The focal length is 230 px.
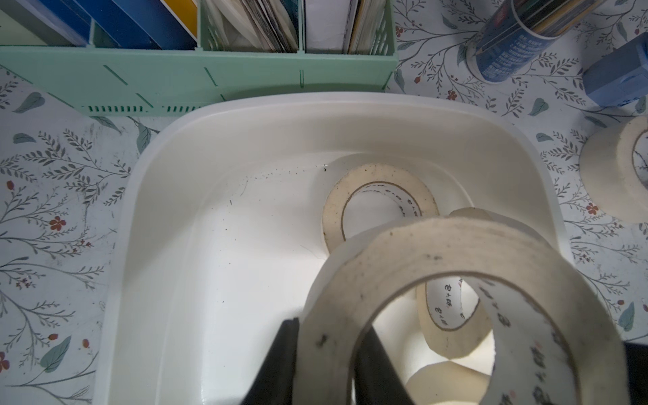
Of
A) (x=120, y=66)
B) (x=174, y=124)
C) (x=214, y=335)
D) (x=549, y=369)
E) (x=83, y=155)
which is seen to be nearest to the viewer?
(x=549, y=369)

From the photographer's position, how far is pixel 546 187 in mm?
180

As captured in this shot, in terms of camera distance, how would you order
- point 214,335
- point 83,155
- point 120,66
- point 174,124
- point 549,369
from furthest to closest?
point 83,155
point 214,335
point 120,66
point 174,124
point 549,369

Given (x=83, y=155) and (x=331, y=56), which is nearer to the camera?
(x=331, y=56)

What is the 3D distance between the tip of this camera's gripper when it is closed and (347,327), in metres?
0.035

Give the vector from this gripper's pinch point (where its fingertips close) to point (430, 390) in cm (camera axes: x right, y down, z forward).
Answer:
(8.6, 9.1, 8.7)

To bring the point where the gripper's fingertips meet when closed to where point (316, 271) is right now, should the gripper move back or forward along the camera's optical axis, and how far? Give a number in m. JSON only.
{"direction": "forward", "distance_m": 0.147}

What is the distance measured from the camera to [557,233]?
175 millimetres

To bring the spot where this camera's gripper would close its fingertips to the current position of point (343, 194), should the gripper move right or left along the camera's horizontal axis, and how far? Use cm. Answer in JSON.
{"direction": "right", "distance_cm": 2.0}

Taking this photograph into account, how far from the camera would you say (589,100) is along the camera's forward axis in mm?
302

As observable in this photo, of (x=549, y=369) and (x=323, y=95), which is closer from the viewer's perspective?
(x=549, y=369)

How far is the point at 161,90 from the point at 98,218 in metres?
0.144

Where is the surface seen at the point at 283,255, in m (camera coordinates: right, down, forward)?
(-0.042, 0.054, 0.243)

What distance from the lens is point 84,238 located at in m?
0.236

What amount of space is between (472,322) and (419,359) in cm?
11.1

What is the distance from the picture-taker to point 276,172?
255mm

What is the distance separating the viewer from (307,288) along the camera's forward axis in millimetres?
239

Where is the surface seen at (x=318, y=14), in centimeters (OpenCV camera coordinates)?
(-0.4, -15.9, 20.5)

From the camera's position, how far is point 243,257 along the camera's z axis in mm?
241

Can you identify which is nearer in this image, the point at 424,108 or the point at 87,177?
the point at 424,108

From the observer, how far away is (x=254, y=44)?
0.220 meters

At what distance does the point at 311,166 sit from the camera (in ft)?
0.848

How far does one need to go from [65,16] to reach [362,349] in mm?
301

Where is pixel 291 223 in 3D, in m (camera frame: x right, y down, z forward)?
(-0.035, 0.022, 0.249)

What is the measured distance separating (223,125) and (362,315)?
0.561 ft

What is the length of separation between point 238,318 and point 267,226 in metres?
0.091
